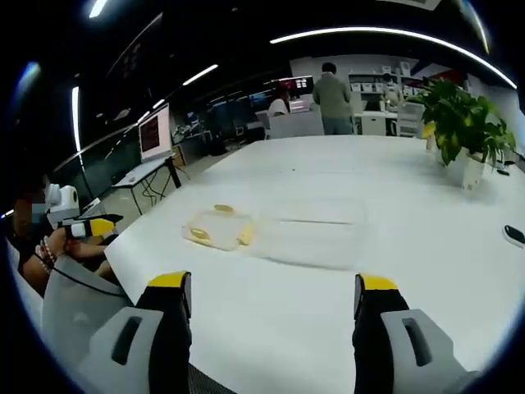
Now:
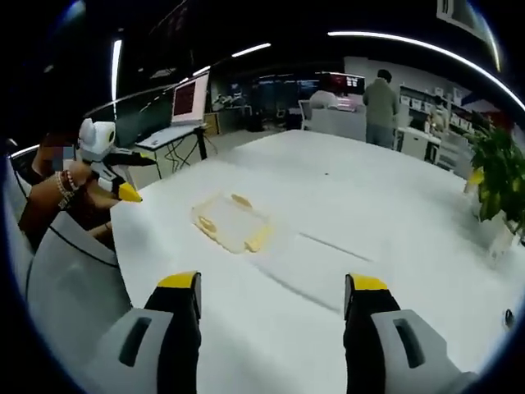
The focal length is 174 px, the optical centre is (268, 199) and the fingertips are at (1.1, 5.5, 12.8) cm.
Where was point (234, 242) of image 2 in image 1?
[227, 242]
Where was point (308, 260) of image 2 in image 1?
[296, 238]
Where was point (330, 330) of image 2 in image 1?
[331, 288]
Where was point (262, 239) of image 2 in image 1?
[250, 233]
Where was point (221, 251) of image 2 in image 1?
[216, 253]
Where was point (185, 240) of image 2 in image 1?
[183, 254]
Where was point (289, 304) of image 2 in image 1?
[291, 276]
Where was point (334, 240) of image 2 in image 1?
[313, 217]
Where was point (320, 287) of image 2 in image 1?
[315, 254]
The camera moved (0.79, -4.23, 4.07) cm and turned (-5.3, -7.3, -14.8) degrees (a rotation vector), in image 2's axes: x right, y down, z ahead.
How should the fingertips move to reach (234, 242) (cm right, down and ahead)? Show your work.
Same point in image 1: (227, 242)
Lens distortion: small
With the camera's turn undone = (227, 242) rotated by (5.3, 7.3, 14.8) degrees = (243, 216)
Disparity in y = 216 − 242 = -26 px
Pixels from centre = 216 − 199 = 17 px
Depth = (focal length × move down − pixels from centre × move ahead) / disparity = (174 × (-4.23) − 17 × 4.07) / (-26) = (-736.02 − 69.19) / (-26) = -805.21 / (-26) = 31.0 cm
Right of the camera ≈ -6.4 cm
Down from the camera ≈ 7.9 cm
From the fingertips = (right, down, depth) − fingertips = (-6.4, 7.9, 31.0) − (1.1, 5.5, 12.8) = (-7.5, 2.4, 18.2) cm
Would closing now pinch that exact spot? no
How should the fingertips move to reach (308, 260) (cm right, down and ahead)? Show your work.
Same point in image 1: (296, 238)
Lens distortion: too large to triangulate
Depth ≈ 26.5 cm
Right of the camera ≈ 6.5 cm
Down from the camera ≈ 9.9 cm
From the fingertips = (right, down, depth) − fingertips = (6.5, 9.9, 26.5) − (1.1, 5.5, 12.8) = (5.4, 4.4, 13.7) cm
Would closing now pinch that exact spot? no
